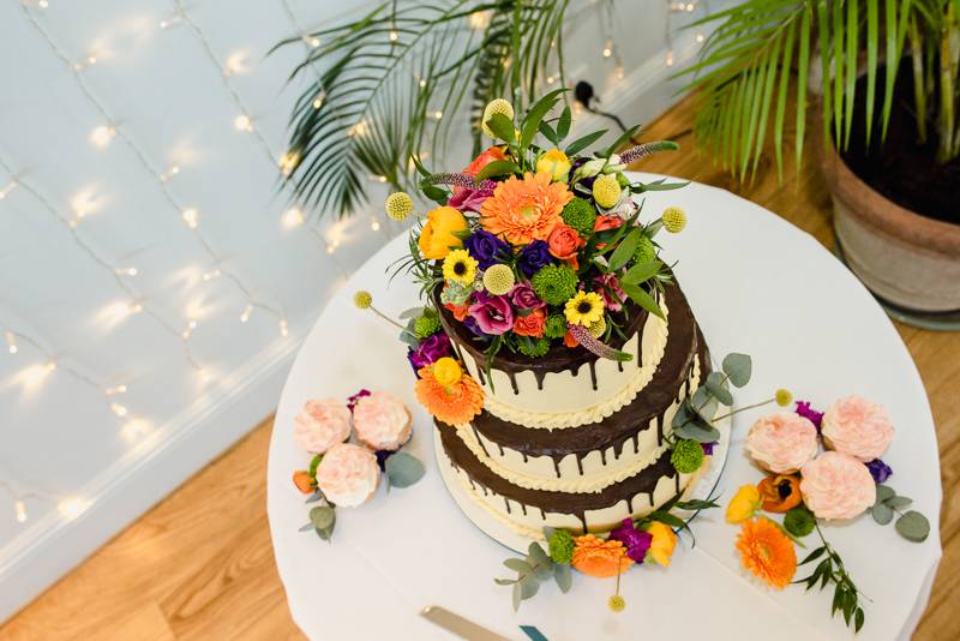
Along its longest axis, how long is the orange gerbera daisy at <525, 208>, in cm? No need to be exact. 8
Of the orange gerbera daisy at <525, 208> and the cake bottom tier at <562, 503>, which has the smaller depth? orange gerbera daisy
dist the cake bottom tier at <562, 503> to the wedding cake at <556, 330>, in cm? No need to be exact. 27
